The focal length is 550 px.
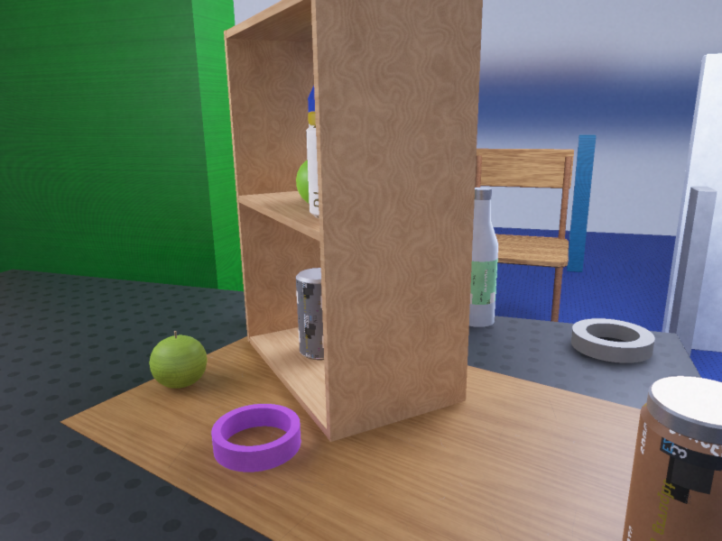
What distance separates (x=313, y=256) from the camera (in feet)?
2.929

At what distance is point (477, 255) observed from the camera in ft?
2.939

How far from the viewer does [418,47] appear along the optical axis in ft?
1.778

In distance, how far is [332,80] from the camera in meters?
0.509

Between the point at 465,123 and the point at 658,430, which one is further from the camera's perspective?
the point at 465,123

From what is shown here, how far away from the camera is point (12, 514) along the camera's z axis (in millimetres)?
506

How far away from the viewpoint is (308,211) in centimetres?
67.1

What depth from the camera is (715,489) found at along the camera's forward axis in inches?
14.20

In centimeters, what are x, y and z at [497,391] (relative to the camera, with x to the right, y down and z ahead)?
(17.8, 15.8, 71.1)

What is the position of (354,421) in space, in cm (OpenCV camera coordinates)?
(-0.8, 17.1, 61.6)

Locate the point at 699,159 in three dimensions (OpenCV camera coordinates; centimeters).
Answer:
(135.1, -44.4, 217.8)

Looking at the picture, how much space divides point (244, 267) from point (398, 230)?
1.124 feet

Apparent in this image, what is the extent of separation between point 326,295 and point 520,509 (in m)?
0.272

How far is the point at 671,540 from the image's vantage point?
1.257ft

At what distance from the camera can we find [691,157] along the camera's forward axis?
2.185 m

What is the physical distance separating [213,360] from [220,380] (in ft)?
0.227

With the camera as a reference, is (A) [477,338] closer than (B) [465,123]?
No

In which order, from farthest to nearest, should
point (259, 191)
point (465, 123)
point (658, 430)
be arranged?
point (259, 191) > point (465, 123) > point (658, 430)

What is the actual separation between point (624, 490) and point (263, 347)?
0.516m

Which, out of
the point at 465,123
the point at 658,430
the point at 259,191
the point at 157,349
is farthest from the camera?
the point at 259,191

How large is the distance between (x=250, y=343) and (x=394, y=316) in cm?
34.7

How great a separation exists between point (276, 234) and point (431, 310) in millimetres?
326

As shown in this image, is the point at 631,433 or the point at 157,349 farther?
the point at 157,349
